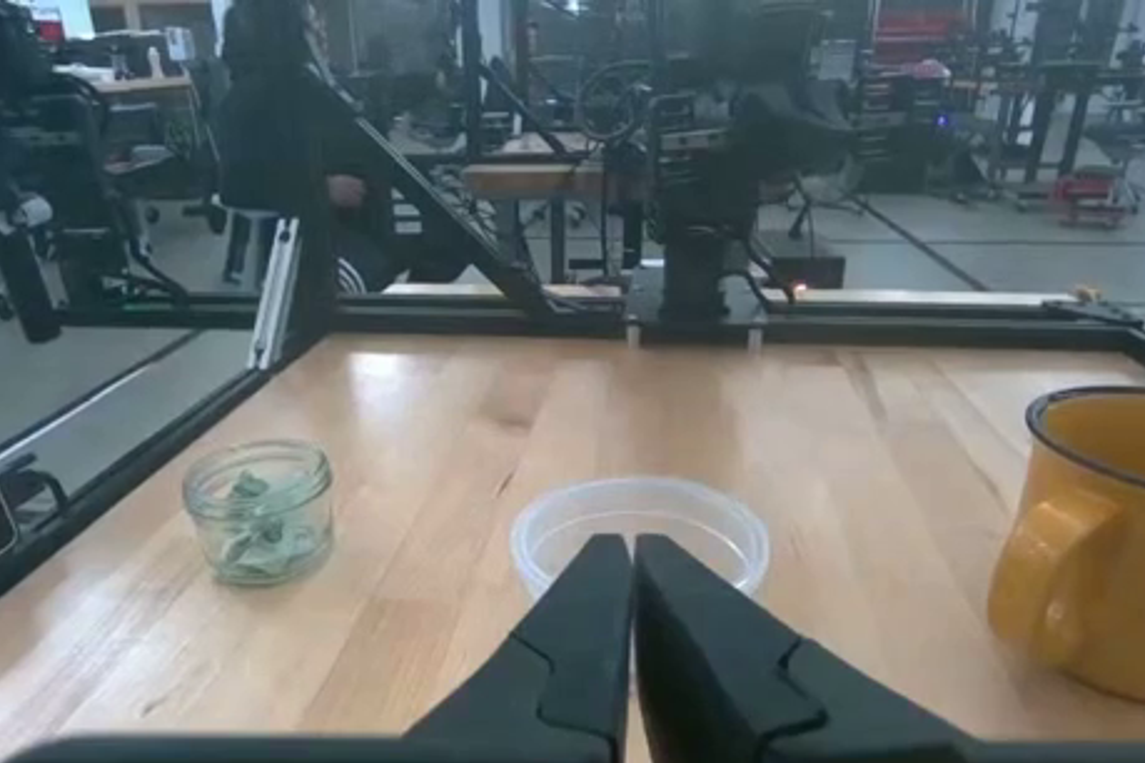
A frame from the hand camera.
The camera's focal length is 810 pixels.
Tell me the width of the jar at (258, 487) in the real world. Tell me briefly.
Best guess: 65 millimeters.

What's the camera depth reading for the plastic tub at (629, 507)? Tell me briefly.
That's 378 millimeters.

